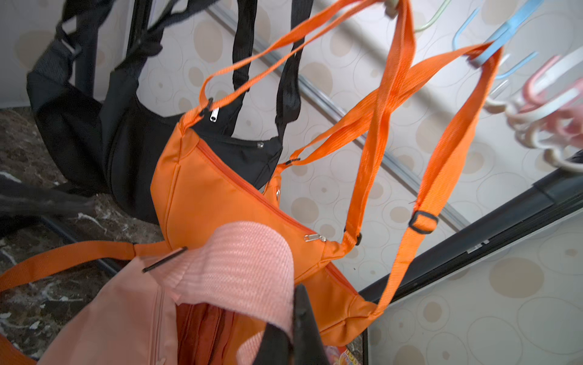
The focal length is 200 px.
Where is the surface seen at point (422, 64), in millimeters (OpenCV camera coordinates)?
(142, -116, 218)

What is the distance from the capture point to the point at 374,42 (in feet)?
1.653

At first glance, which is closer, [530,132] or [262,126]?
[530,132]

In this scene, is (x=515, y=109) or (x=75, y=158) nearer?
(x=515, y=109)

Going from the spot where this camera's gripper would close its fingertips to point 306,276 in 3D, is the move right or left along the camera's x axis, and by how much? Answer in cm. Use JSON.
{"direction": "right", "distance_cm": 2.3}

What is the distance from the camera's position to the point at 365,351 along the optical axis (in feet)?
2.212

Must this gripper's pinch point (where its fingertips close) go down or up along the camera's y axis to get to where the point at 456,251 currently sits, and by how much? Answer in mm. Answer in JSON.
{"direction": "down", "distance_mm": 36}

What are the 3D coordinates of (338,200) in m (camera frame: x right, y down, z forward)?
(0.165, 0.064, 0.705)

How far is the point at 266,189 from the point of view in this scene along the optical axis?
0.367 m

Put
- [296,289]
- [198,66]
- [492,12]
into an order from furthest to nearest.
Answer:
[198,66] → [492,12] → [296,289]

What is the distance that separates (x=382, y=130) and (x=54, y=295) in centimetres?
55.3

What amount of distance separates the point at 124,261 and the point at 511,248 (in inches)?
37.27

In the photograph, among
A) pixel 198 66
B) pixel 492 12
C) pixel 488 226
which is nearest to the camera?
pixel 488 226

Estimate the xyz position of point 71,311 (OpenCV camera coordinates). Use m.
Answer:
(-0.363, 0.202, 0.337)

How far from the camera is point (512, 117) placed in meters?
0.200

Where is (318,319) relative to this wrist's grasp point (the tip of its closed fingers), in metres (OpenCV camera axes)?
(0.040, 0.131, 0.193)

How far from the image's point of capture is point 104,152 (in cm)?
26.3

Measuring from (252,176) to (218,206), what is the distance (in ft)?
0.277

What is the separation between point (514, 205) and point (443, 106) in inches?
14.53

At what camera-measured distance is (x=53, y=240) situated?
1.245 feet

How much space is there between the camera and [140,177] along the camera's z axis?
0.315 meters

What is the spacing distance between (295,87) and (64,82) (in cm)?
24.3

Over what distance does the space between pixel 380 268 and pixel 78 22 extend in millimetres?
892

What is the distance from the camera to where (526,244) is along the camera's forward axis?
52.7cm

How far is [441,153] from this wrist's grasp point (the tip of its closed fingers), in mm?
205

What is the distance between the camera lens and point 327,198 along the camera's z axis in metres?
0.713

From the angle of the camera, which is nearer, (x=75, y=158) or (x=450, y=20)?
(x=75, y=158)
